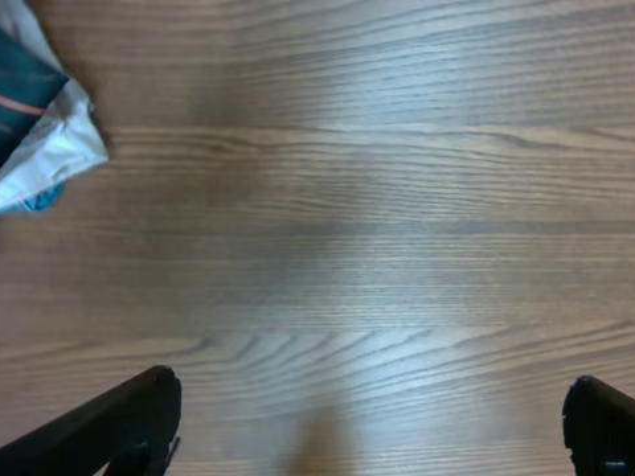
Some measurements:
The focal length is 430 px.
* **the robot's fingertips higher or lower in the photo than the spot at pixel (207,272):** lower
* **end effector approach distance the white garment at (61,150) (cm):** 18
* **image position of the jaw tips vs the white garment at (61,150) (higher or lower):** lower
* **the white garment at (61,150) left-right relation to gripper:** left
